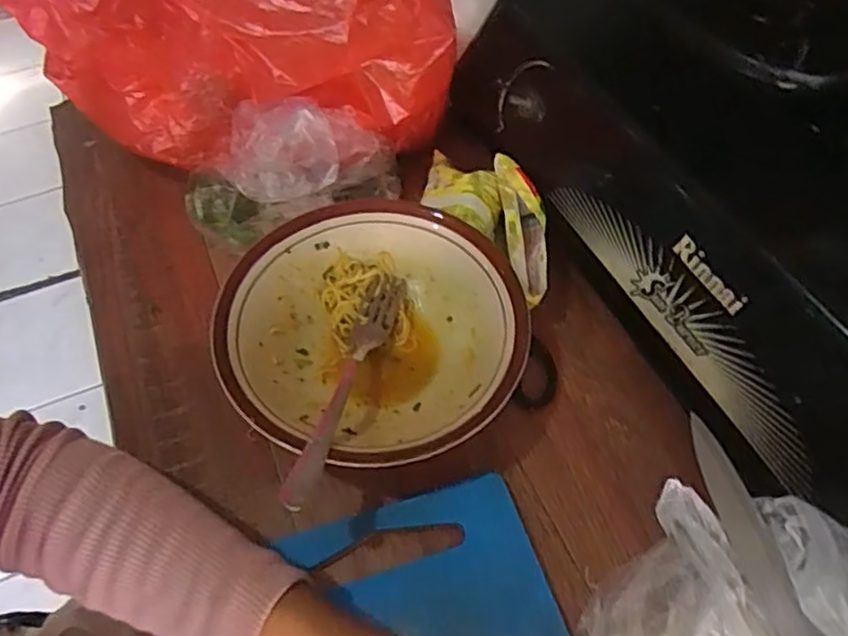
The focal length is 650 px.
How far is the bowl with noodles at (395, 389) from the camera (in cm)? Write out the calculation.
Edges: (209, 333), (533, 335)
Actual size ≈ 19.3 cm
Size in the image = √((533 − 209)² + (335 − 333)²) = 324 px
Distance from the camera = focal length × actual size ÷ size in the image = 650 × 19.3 ÷ 324 = 38.7 cm
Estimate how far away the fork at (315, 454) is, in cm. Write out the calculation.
Edges: (396, 274), (294, 512)
Actual size ≈ 14.6 cm
Size in the image = √((396 − 294)² + (512 − 274)²) = 259 px
Distance from the camera = focal length × actual size ÷ size in the image = 650 × 14.6 ÷ 259 = 36.6 cm
